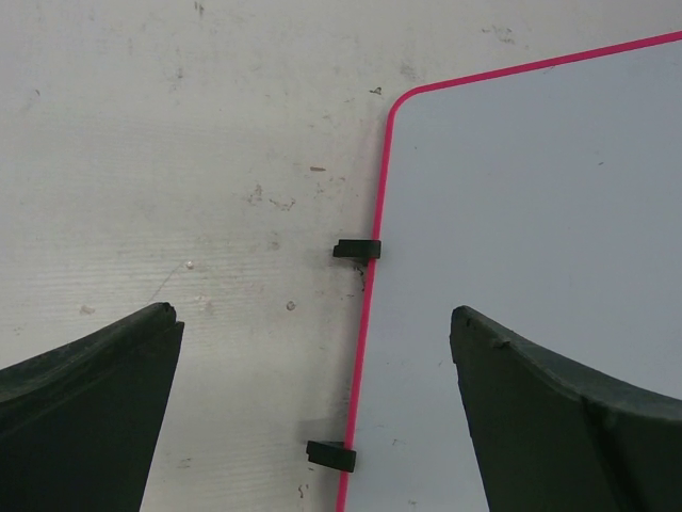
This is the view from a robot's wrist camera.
Where along the depth axis is point x=27, y=457, counting from the camera in cm? A rough figure will do. Answer: 7 cm
Between point x=656, y=176 and point x=480, y=112, which is nearer the lens? Answer: Point x=656, y=176
Pick the farther one: point x=460, y=433 or point x=172, y=318. Answer: Point x=460, y=433
Is it point x=74, y=357 or point x=336, y=30 that's closer to the camera? Answer: Point x=74, y=357
